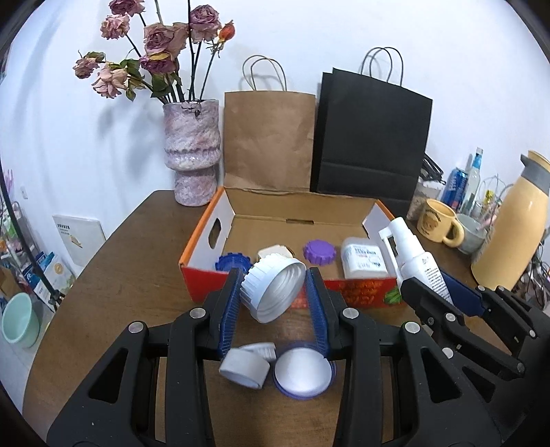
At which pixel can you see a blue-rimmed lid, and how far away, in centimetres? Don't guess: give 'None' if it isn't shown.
(304,370), 18 cm

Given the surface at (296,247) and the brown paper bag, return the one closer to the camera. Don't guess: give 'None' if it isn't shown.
The surface at (296,247).

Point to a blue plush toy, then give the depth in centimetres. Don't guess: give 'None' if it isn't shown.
None

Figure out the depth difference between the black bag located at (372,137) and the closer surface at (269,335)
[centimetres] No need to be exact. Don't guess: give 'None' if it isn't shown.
Approximately 16 cm.

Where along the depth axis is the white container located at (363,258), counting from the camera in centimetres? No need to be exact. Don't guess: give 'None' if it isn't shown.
Approximately 29 cm.

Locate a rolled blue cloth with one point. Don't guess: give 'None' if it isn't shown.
None

